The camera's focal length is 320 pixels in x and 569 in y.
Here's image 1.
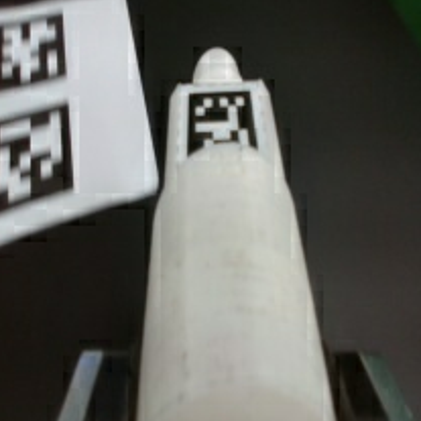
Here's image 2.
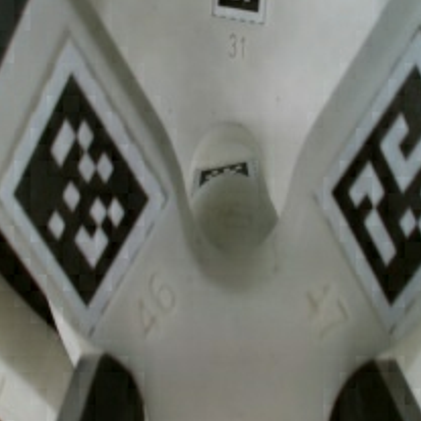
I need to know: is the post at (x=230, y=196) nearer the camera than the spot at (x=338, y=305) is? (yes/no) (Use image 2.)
No
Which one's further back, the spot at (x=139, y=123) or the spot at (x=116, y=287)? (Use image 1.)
The spot at (x=139, y=123)
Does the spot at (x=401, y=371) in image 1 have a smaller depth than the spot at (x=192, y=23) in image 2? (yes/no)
No
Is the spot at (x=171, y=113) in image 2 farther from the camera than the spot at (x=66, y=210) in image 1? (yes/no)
No
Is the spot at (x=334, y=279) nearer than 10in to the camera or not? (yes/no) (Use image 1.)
Yes
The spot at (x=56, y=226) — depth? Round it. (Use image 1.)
Around 7in
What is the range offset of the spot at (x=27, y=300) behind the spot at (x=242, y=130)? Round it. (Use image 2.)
Around 2in
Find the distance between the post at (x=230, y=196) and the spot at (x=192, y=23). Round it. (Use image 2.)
Around 2in
